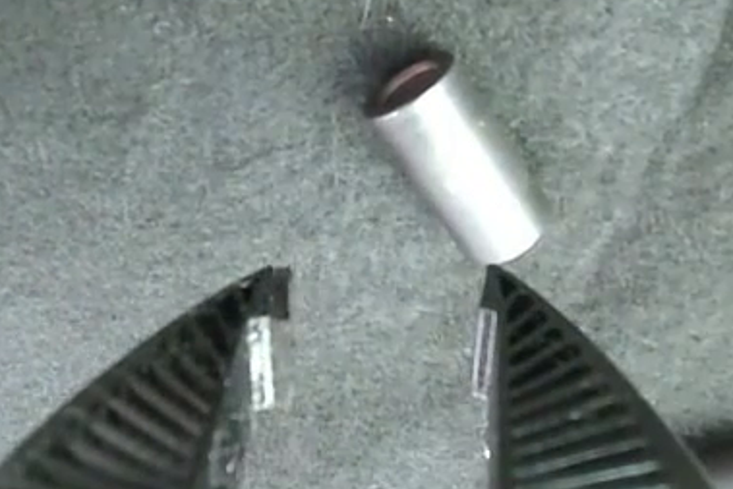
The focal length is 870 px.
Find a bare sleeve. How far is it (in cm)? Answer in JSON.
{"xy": [457, 159], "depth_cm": 14.6}
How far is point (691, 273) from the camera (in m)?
0.168
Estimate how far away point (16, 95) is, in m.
0.163
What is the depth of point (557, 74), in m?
0.151
